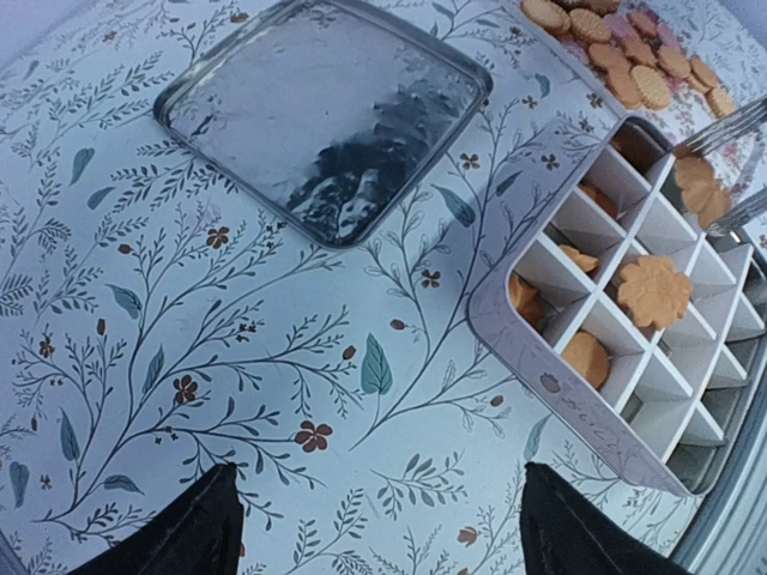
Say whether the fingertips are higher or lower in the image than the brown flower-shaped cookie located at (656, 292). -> Lower.
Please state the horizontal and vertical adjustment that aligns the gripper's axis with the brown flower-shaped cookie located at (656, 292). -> 14.7cm to the right / 0.2cm up.
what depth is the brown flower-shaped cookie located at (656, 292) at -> 18.5cm.
